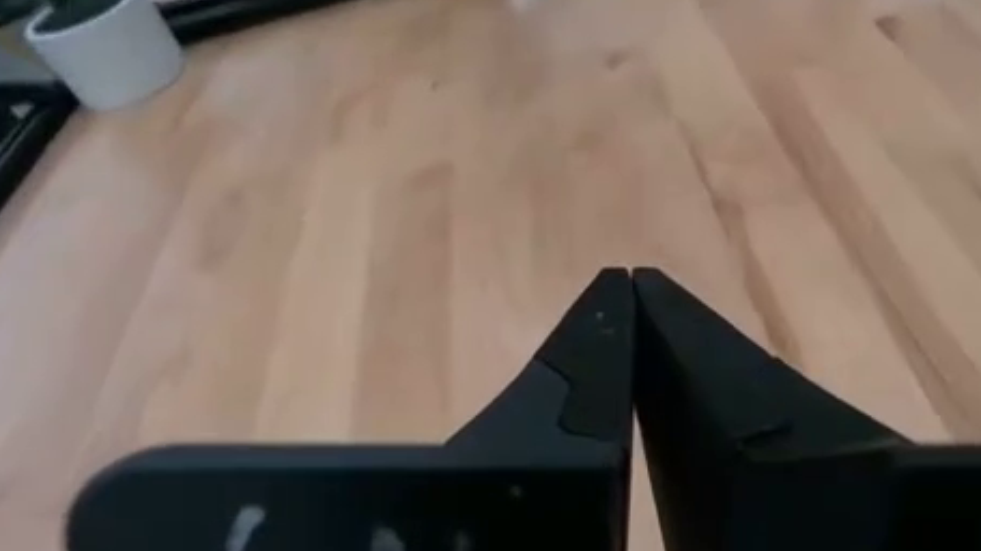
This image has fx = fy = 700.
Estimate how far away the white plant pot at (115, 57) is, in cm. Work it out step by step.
True span ≈ 9.3 cm
Edge pixels: (60, 76), (158, 14)
Span in the image = √((158 − 60)² + (76 − 14)²) = 116 px
Distance from the camera = focal length × true span / span in the image = 700 × 9.3 / 116 = 56.1 cm
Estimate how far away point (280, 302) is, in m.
0.380
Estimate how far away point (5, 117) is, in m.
0.609
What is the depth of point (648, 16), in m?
0.522
